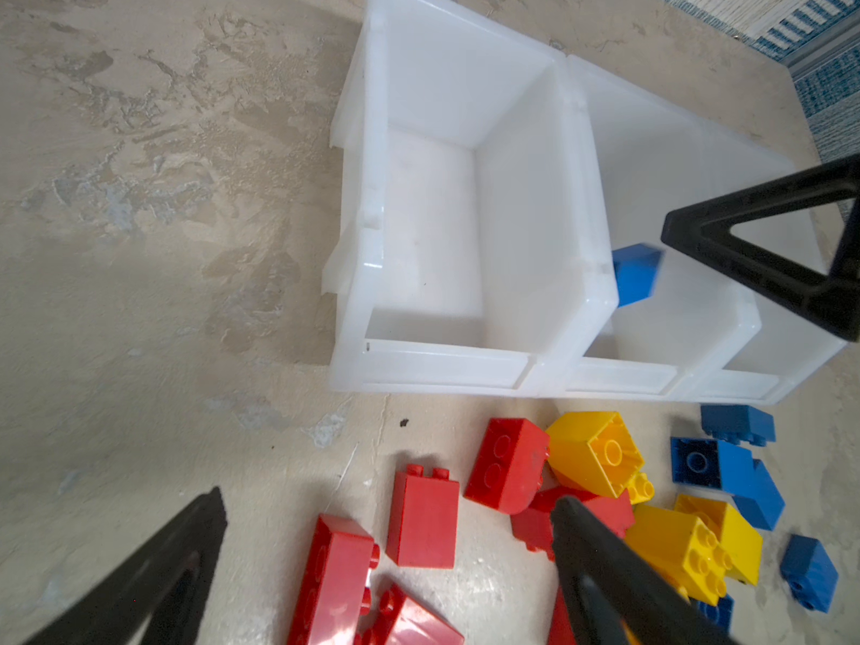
- Reading the objects left to right like words in a sentence, does the red lego located at <423, 508> come after or before the blue brick located at <808, 569>?
- Before.
- If the gripper traveled in a straight line from the camera to each object, which trip would be shorter, the red lego located at <423, 508> or the blue brick located at <808, 569>?
- The red lego.
- With x increasing to the right across the image, is the x-coordinate of the red lego located at <423, 508> less than that of the blue brick located at <808, 569>?
- Yes.
- At a constant speed, which of the blue brick located at <808, 569> or the red lego located at <423, 508> would the camera reach later if heading straight for it?
- The blue brick.
